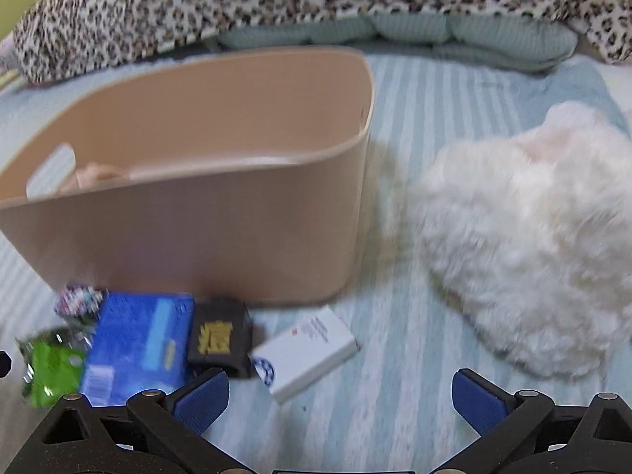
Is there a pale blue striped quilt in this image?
Yes.

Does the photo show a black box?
Yes.

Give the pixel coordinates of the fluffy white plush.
(542, 249)

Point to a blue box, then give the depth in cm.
(137, 345), 18 centimetres

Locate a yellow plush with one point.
Yellow plush not found.

